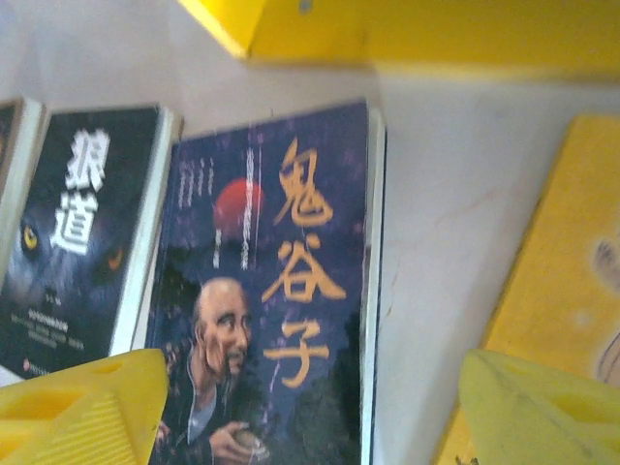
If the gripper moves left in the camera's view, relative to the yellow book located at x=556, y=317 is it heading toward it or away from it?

away from it

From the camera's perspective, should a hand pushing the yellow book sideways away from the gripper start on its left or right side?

left

